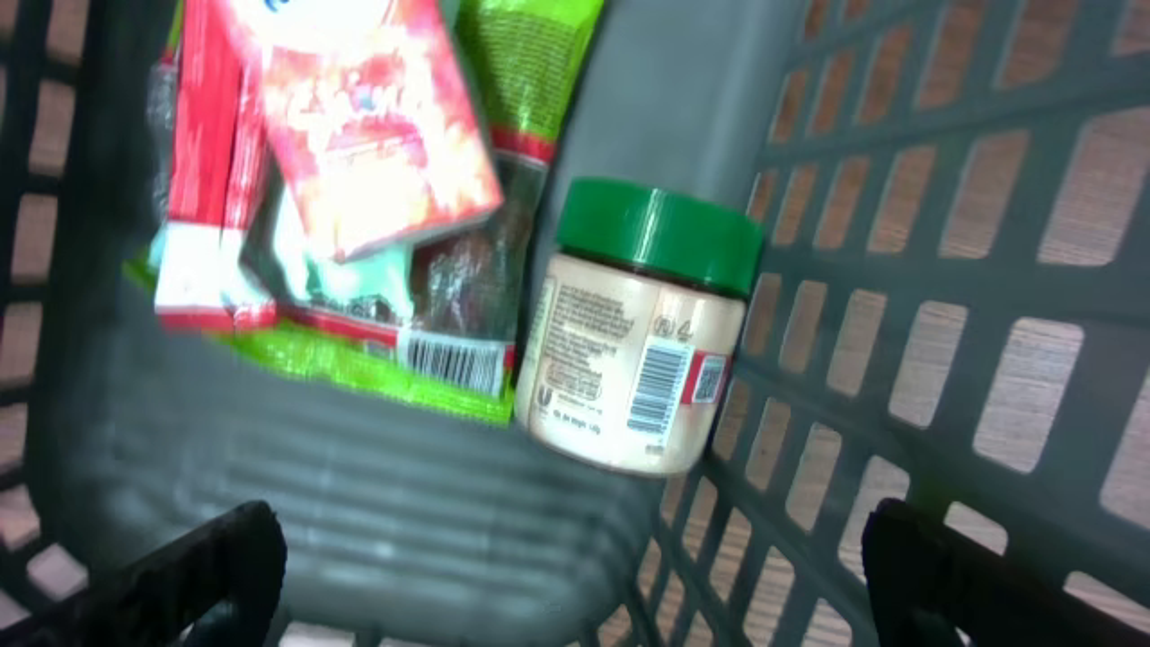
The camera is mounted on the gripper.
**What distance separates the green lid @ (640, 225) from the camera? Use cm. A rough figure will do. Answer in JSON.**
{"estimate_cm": 16}

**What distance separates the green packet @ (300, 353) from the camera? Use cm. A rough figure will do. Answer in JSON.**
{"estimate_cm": 20}

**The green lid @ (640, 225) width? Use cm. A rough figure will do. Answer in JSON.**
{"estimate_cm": 2}

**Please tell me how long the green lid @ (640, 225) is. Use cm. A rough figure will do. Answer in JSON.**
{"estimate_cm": 6}

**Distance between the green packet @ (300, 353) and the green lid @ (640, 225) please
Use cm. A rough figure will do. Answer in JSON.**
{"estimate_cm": 13}

